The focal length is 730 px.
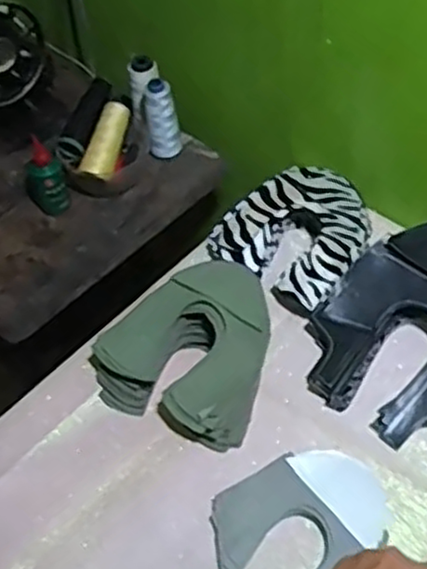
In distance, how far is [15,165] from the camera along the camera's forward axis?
1.05 metres

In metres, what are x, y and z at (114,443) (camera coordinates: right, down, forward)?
(-0.101, 0.164, 0.751)

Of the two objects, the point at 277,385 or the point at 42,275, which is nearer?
the point at 277,385

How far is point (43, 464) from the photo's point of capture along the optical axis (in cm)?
74.2

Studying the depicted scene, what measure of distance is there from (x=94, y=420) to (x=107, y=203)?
348 millimetres

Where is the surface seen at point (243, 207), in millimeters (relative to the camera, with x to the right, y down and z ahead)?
(36, -92, 870)

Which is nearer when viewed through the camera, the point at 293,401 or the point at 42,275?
the point at 293,401

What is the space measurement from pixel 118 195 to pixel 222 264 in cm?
27.9

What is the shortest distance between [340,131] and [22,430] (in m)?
0.52

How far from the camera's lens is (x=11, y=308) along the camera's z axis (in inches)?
35.92

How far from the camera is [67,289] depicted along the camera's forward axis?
3.025 feet

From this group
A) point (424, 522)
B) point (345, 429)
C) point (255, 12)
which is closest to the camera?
point (424, 522)

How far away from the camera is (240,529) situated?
0.68 m

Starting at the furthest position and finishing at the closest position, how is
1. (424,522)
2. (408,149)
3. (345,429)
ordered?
(408,149) → (345,429) → (424,522)

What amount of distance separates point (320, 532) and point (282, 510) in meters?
0.04

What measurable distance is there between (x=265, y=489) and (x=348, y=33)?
0.50 meters

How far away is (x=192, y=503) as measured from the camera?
0.72m

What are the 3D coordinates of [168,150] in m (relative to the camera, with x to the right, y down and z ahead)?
(-0.062, -0.189, 1.021)

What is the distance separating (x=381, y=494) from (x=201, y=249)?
1.216ft

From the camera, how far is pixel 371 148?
34.64 inches

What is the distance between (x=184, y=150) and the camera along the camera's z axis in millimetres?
1039

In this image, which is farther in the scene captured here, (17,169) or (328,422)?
(17,169)

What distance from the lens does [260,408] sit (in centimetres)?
76.5
